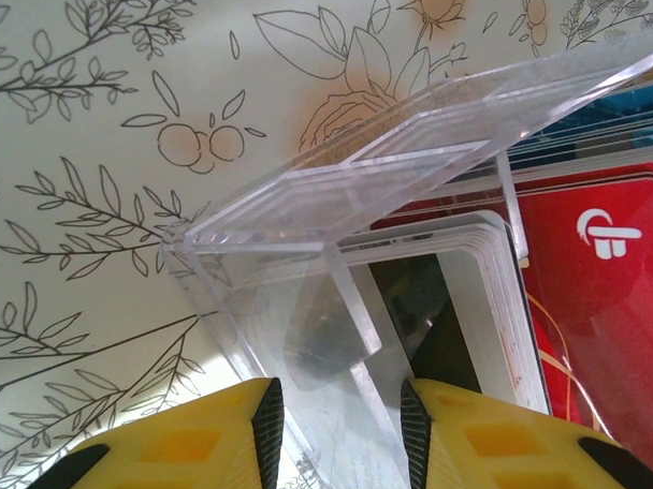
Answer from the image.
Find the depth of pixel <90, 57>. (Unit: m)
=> 0.081 metres
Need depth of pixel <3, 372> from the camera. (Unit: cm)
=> 8.3 centimetres
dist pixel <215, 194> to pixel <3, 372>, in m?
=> 0.055 metres
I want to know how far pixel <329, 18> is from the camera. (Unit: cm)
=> 10.4 centimetres
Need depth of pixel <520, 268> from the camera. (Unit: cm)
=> 7.6 centimetres
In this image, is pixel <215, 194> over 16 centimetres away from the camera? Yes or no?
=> no
